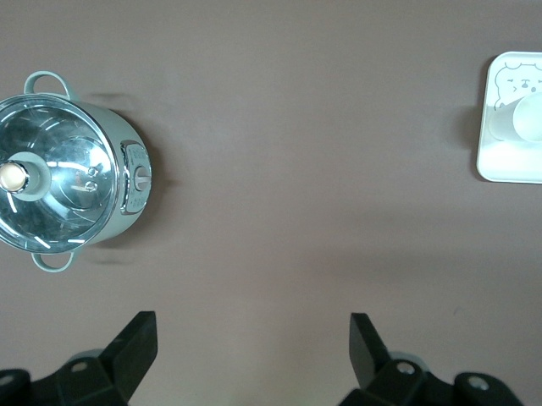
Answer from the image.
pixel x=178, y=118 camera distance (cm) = 60.5
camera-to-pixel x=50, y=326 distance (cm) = 66.7
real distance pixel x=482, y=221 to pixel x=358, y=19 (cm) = 42.6
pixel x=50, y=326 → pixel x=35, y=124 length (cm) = 41.2
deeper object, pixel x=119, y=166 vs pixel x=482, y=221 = pixel x=482, y=221
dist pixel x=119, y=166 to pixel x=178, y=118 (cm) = 16.4
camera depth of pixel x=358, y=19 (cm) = 57.0
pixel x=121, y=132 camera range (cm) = 52.9
